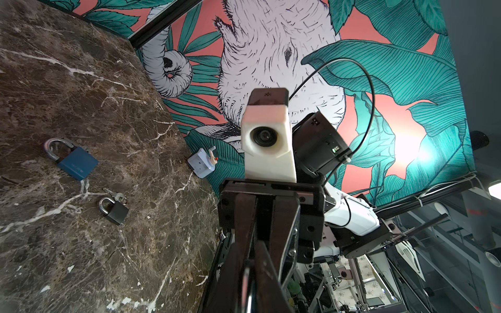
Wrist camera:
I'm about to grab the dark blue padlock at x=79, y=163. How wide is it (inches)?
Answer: ~1.7in
